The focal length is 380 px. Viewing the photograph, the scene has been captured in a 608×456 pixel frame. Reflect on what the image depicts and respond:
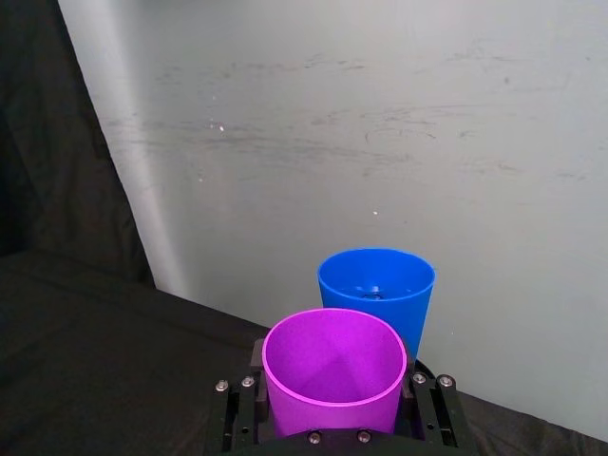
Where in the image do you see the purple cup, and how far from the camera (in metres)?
[332,381], 0.162 metres

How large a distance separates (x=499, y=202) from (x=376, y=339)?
1.534ft

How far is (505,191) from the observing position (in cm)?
52.5

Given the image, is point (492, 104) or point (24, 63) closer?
point (492, 104)

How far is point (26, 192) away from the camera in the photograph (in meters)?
0.732

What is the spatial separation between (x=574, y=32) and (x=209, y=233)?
74.3 centimetres

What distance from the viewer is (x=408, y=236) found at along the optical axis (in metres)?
0.627

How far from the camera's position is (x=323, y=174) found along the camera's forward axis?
664 millimetres

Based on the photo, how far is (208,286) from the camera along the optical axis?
3.218 ft

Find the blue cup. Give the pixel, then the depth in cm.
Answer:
(377, 290), 22.7 cm

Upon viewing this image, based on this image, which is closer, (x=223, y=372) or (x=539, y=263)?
(x=223, y=372)

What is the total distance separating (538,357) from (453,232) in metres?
0.248

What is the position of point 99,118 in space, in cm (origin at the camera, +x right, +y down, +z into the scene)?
(-47.3, -25.6, 86.1)

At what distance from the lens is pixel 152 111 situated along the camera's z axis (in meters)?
0.819

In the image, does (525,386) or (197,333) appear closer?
(197,333)

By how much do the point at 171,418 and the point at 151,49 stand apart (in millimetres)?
701

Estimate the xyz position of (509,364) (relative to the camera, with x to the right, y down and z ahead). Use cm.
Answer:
(35.0, 23.1, 62.9)

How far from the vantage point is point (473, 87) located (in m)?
0.497

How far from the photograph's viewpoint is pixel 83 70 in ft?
2.483
